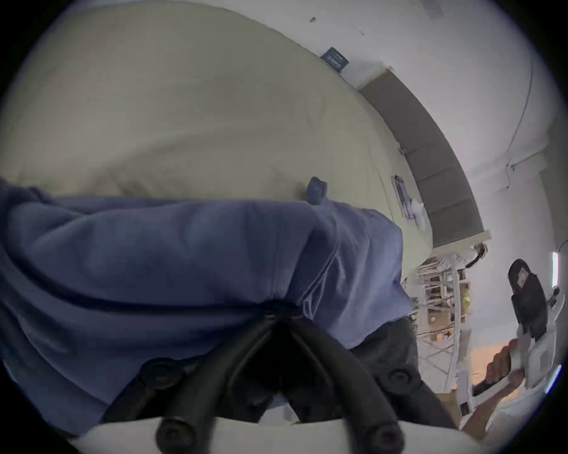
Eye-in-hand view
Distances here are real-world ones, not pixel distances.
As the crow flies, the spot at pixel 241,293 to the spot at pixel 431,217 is 88.0 centimeters.
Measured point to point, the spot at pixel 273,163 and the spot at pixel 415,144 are 91.3 centimeters apart.
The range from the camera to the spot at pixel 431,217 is 61.6 centimeters.
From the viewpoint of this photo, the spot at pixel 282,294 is 10.5 centimeters away.
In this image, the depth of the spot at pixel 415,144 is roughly 65.1 centimeters.
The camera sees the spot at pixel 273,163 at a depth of 15.0 centimeters.
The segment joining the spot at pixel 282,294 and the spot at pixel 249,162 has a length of 10.4 centimeters.
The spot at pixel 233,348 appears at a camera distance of 6.0 centimeters.
